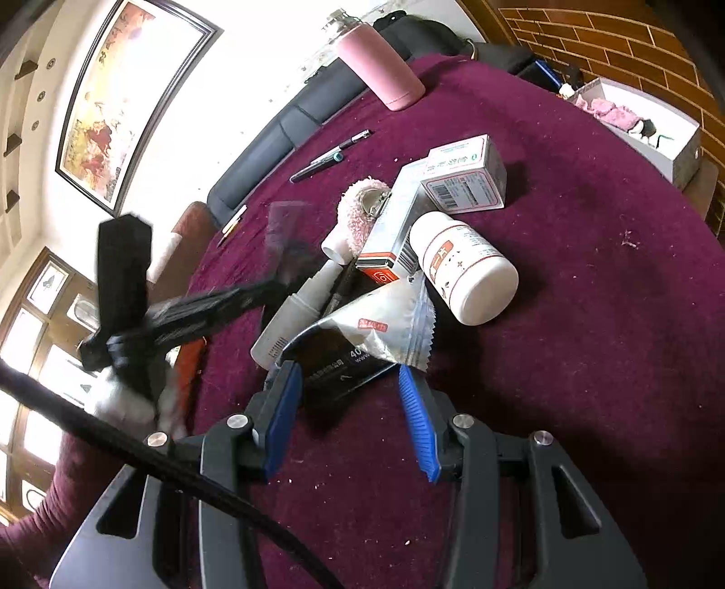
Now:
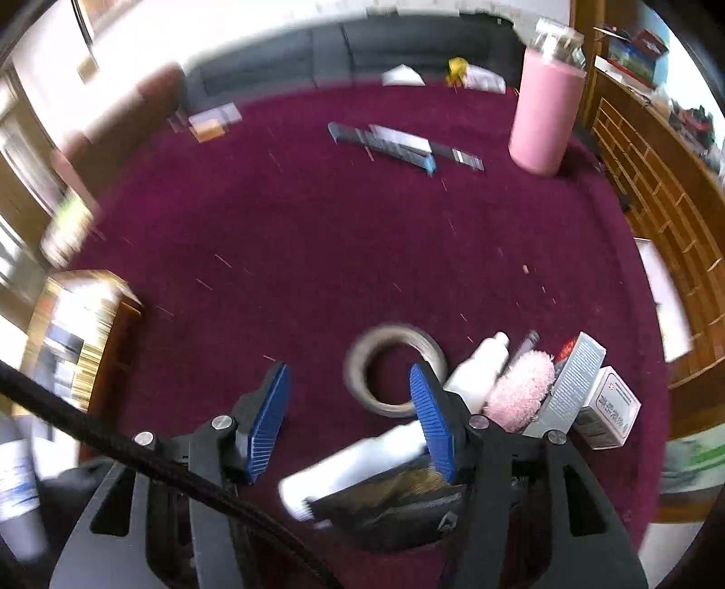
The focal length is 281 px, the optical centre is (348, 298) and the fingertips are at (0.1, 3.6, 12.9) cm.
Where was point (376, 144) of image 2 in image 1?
[311, 168]
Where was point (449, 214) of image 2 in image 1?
[348, 174]
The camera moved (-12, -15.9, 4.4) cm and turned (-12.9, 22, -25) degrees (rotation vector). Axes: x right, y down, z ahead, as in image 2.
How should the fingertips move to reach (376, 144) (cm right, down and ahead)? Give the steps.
Same point in image 1: (311, 168)
Lens distortion: large, but it mostly cancels out here
Corrected for the turn = (311, 168) rotated by (12.9, -22, 25) degrees = (272, 32)
Shift in y = 32 - 144 = -112 px
Pixels from centre = 32 - 298 = -266 px
Depth = (focal length · move down - pixels from centre · move ahead) / shift = (281 · (-15.9) - (-266) · 4.4) / (-112) = (-4467.9 - (-1170.4)) / (-112) = -3297.5 / (-112) = 29.4 cm
Right of the camera ≈ 3.3 cm
Down from the camera ≈ -18.2 cm
From the fingertips = (right, down, depth) - fingertips = (3.3, -18.2, 29.4) - (0.1, 3.6, 12.9) = (3.2, -21.8, 16.5) cm
Between the fingers? no
